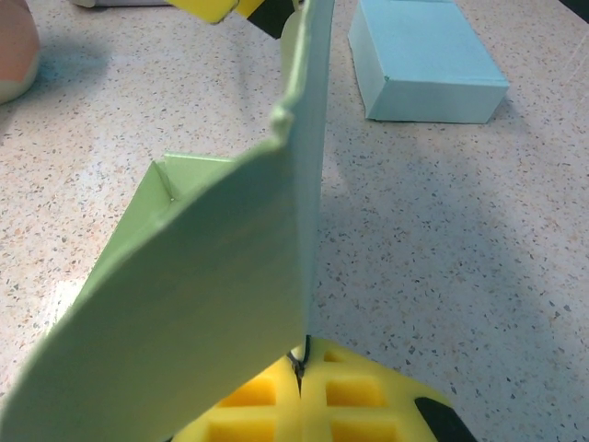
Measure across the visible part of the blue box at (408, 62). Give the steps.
True size ≈ 12.4 cm
Edges: (353, 62), (493, 62)
Size in pixels = 493 − 353 = 140 px
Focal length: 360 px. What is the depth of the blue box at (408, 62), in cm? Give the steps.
Depth = focal length × true size / size in pixels = 360 × 12.4 / 140 = 31.9 cm
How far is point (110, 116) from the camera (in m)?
0.308
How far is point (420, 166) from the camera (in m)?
0.288
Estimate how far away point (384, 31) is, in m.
0.326
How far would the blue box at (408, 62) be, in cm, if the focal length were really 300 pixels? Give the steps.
Depth = focal length × true size / size in pixels = 300 × 12.4 / 140 = 26.6 cm
